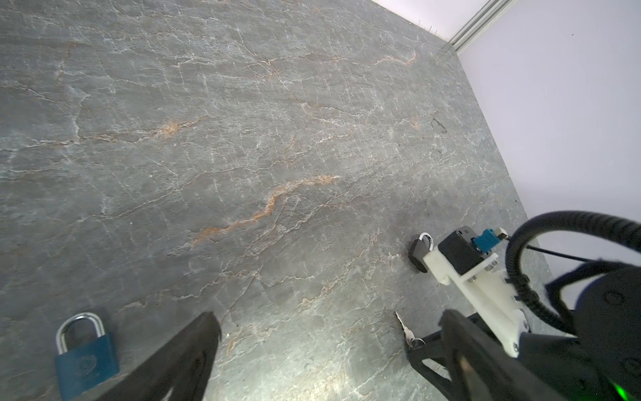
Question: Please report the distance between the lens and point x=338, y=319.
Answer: approximately 22.9 cm

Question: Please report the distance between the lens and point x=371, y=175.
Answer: approximately 31.9 cm

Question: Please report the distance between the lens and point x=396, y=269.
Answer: approximately 28.5 cm

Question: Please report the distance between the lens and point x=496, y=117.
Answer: approximately 58.7 cm

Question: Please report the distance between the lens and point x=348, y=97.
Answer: approximately 35.2 cm

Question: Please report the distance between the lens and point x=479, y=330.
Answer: approximately 7.9 cm

